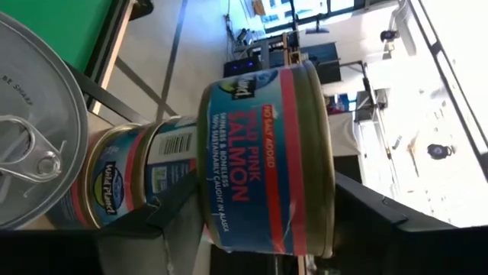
Question: I'd like to know the width of the blue-and-red salmon can at x=264, y=165.
Answer: 4.5 cm

Question: Let me know the length of the blue-and-red salmon can at x=264, y=165.
Answer: 6.9 cm

